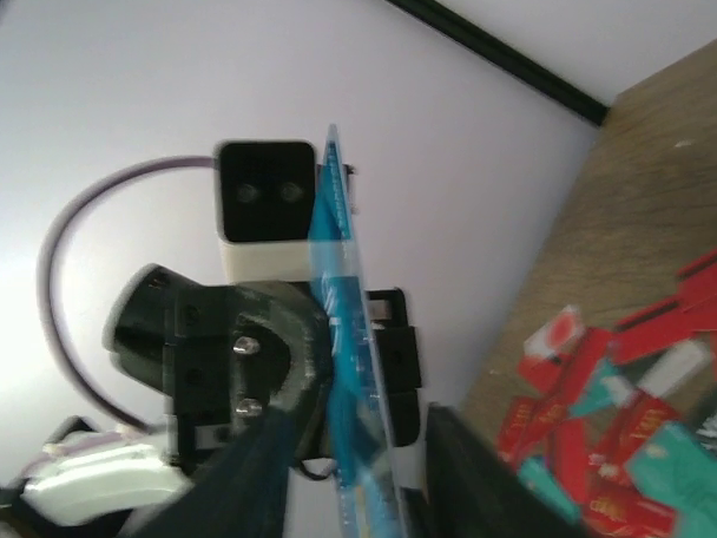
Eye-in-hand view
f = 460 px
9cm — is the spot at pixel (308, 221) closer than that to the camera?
no
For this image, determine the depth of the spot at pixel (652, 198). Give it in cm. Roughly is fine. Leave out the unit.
53
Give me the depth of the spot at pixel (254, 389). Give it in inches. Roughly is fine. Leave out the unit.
6
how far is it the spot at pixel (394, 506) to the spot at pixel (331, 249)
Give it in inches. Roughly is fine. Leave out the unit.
2
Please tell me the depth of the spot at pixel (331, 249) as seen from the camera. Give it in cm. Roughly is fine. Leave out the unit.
10
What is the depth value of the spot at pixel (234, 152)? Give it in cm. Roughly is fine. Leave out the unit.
19
